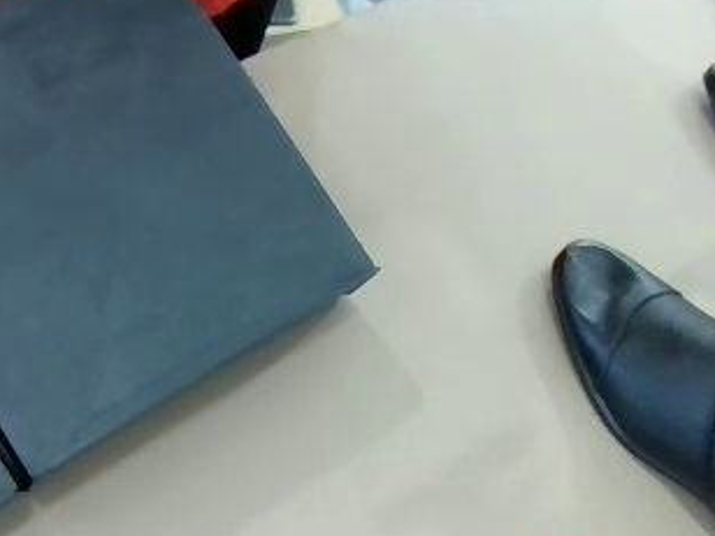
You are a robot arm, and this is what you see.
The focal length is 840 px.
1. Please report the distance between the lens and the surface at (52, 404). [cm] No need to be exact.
It's about 38cm away.
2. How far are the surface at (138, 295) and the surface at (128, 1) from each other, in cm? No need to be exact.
Roughly 18cm.
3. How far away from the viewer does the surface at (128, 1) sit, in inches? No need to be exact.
It's 18in away.
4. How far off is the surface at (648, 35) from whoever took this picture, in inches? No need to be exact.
I'd say 28in.
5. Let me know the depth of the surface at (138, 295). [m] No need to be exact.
About 0.41m from the camera.
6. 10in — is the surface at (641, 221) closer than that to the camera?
No.
